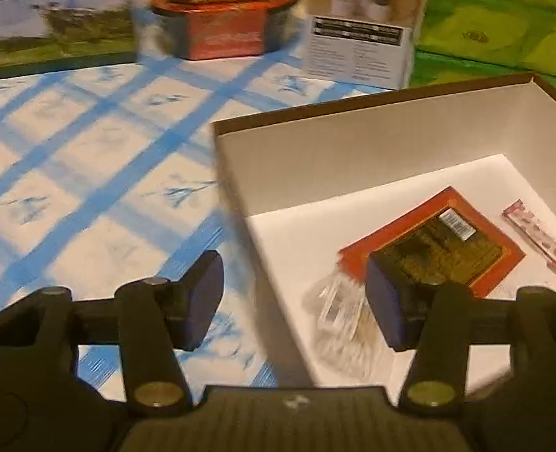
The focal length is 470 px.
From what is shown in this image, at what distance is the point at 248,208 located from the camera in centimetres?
42.8

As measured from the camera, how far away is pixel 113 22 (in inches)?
21.74

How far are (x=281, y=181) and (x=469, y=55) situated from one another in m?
0.284

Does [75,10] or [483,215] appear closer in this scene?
[483,215]

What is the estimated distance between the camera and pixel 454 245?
41.5 centimetres

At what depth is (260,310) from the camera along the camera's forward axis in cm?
31.3

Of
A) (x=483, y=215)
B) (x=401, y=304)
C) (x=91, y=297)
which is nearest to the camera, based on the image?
(x=401, y=304)

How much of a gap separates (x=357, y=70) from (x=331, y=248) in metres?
0.273

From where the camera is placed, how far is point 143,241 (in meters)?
0.415

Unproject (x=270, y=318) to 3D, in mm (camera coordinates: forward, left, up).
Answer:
(285, 5, -57)

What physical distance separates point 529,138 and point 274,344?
0.360 meters

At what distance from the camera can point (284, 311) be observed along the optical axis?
0.244 meters

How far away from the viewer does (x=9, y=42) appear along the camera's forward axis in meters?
0.535

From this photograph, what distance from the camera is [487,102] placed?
1.393 ft

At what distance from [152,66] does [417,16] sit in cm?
35.9

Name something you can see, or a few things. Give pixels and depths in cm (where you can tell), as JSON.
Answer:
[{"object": "small pink strip packet", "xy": [539, 236], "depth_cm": 42.8}, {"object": "white box", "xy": [364, 2], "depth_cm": 49.8}, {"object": "clear plastic pack", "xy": [339, 314]}]

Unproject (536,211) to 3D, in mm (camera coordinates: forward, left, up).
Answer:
(450, -279, 6)

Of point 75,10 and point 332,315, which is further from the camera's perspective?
point 75,10
